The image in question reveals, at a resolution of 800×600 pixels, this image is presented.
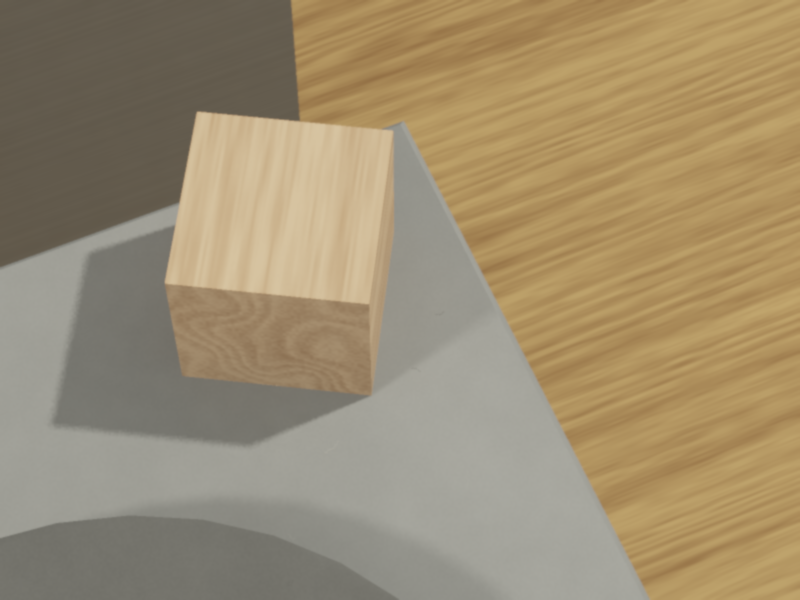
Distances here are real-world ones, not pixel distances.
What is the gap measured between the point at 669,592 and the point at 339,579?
91.2cm

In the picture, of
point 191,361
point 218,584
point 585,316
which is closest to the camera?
point 218,584

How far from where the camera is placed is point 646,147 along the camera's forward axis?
1.652m

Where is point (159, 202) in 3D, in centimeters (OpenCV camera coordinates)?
(-9.9, -4.0, 93.8)

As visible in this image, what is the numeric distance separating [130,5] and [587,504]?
0.933 ft

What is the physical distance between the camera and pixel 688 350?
1.573 metres

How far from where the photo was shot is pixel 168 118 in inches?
35.01

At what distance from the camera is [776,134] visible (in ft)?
5.438

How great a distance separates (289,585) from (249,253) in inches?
3.53

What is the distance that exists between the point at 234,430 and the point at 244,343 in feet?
0.096

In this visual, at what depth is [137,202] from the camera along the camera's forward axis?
931 mm

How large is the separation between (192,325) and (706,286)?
1003 millimetres

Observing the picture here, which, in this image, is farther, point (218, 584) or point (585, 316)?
point (585, 316)

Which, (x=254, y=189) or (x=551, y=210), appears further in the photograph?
(x=551, y=210)

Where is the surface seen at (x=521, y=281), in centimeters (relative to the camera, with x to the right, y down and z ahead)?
(8.5, -1.3, 159.9)

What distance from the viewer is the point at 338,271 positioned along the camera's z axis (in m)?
0.613

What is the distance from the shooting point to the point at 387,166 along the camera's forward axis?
0.629 metres

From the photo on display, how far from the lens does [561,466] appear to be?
2.121ft

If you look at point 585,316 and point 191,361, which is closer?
point 191,361

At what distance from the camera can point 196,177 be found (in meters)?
0.628

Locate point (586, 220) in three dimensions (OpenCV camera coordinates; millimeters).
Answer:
(133, -57, 1623)

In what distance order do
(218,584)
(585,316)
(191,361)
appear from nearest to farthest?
(218,584) → (191,361) → (585,316)

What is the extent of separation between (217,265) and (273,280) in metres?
0.016
